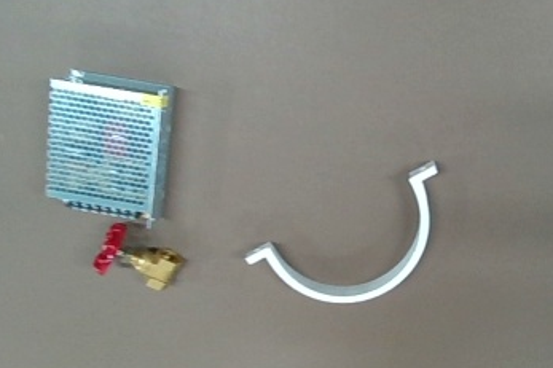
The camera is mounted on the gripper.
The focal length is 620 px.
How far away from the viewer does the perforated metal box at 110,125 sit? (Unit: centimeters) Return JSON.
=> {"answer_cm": 55}
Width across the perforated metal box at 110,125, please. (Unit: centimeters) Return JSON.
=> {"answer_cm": 11}
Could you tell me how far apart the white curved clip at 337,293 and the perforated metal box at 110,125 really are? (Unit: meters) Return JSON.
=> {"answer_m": 0.26}
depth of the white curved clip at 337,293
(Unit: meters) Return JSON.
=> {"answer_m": 0.60}
